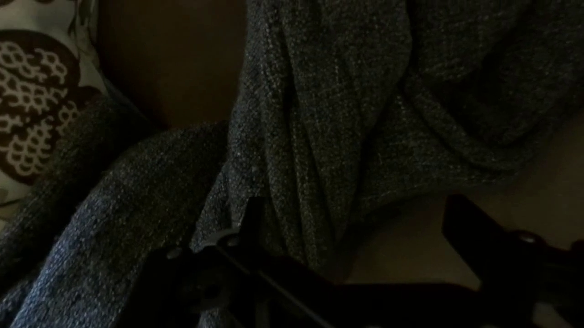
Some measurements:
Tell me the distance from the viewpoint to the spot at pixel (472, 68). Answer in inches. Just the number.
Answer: 9
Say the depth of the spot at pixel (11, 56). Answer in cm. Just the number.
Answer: 22
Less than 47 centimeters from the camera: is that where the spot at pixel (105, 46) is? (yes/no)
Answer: Yes.
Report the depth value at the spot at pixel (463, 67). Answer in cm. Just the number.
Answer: 21
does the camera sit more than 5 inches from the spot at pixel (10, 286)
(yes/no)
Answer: Yes.
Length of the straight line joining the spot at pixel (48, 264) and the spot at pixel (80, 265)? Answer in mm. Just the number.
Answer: 18
